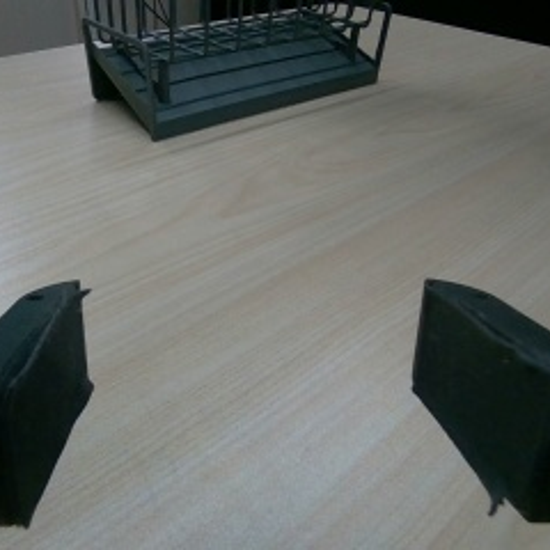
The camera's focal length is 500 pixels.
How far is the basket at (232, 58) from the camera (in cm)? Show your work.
Actual size ≈ 24.3 cm
Edges: (90, 69), (376, 69)
Apparent size = 376 - 90 = 286 px
Depth = focal length × actual size / apparent size = 500 × 24.3 / 286 = 42.5 cm
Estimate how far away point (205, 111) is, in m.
0.35
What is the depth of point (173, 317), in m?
0.21
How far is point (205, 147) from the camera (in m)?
0.34
